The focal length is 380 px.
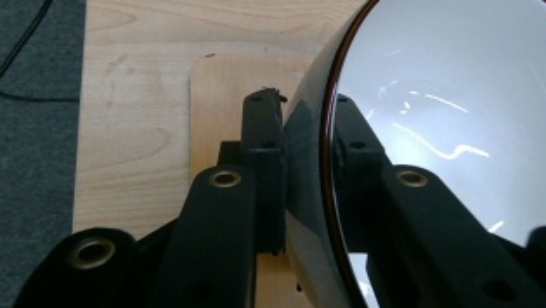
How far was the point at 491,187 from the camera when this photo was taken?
0.168 meters

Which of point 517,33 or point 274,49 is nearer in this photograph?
point 517,33

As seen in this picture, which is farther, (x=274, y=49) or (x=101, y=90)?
(x=274, y=49)

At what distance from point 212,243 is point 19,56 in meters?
0.985

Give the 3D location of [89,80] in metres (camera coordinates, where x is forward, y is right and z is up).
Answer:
(0.180, -0.089, 0.036)

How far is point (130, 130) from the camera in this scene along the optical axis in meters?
0.180

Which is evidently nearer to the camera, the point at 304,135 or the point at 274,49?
the point at 304,135

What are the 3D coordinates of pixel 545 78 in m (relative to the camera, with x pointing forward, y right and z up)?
(0.146, 0.107, 0.030)

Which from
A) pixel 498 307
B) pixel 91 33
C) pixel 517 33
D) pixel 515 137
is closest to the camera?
pixel 498 307

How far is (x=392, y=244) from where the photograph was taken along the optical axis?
7.2 centimetres

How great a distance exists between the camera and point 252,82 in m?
0.196

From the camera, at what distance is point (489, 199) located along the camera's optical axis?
168mm

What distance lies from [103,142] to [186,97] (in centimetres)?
4.5

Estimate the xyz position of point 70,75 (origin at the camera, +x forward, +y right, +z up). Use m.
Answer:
(0.851, -0.466, 0.181)

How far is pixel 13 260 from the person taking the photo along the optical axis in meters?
0.760

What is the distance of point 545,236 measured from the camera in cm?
6.6

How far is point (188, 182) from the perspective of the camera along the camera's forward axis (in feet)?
0.593

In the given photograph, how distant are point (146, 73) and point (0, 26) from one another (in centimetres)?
89.2

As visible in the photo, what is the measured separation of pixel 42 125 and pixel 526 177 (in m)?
0.902

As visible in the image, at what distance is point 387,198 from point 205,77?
0.139m

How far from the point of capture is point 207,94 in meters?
0.190

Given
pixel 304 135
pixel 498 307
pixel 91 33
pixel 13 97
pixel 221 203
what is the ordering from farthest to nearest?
pixel 13 97
pixel 91 33
pixel 304 135
pixel 221 203
pixel 498 307

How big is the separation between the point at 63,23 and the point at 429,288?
1019 mm
